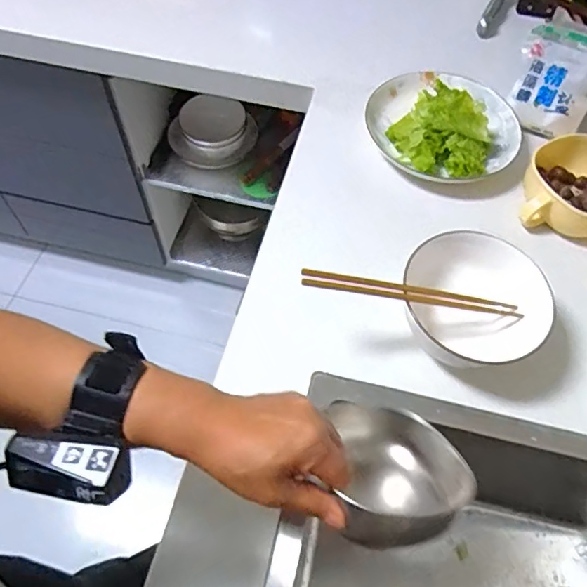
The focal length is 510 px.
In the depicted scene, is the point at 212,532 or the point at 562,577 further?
the point at 562,577

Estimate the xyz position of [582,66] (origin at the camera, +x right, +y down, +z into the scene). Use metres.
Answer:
(0.357, -0.282, 0.609)

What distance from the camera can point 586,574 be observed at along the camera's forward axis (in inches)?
23.91

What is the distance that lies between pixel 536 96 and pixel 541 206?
0.18 m

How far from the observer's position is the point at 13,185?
1204mm

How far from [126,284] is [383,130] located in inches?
39.48

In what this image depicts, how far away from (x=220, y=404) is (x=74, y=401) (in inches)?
3.53

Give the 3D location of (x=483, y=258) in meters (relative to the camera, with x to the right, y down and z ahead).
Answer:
(0.197, -0.037, 0.526)

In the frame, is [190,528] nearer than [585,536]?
Yes

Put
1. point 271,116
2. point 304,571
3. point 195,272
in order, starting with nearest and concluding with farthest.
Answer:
point 304,571, point 271,116, point 195,272

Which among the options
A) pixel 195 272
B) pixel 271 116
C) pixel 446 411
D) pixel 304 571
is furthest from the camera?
pixel 195 272

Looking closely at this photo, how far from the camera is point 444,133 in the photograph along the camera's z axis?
24.15 inches

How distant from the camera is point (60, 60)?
2.581 feet

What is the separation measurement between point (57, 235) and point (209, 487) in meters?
1.11

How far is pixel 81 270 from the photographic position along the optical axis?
1.44 metres

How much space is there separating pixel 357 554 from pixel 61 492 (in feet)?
2.28

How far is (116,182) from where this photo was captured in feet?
3.59

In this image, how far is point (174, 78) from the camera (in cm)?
79.7

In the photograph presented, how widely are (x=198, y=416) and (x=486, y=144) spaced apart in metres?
0.50

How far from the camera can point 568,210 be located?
0.57m

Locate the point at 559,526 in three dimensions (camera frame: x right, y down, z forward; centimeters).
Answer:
(32.7, 28.6, 64.1)

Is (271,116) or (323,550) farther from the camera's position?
(271,116)

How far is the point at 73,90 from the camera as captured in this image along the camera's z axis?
85.7cm
